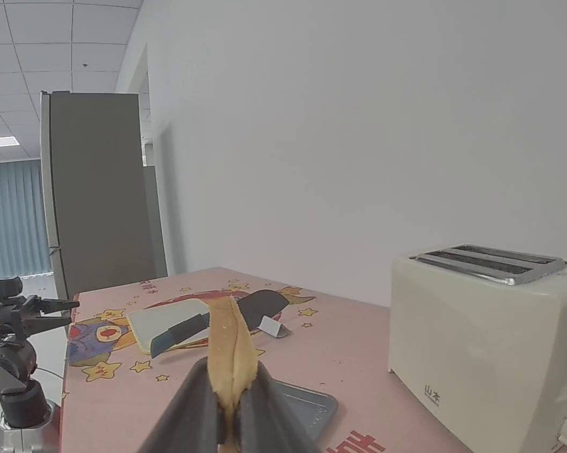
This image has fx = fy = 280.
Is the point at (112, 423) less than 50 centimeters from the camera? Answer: yes
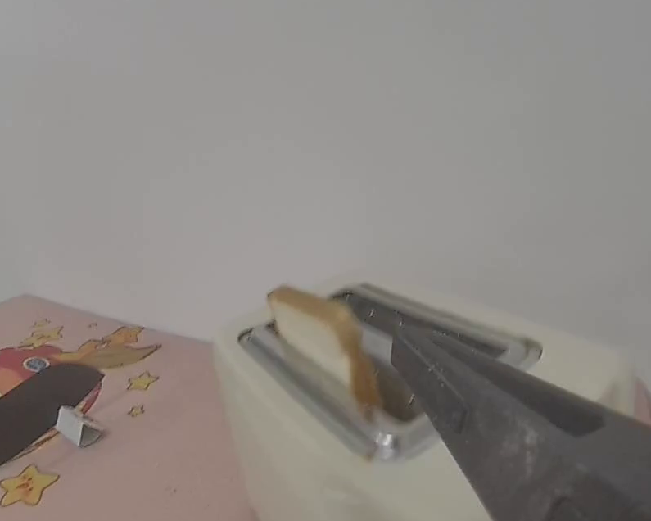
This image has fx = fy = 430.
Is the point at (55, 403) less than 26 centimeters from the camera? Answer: no
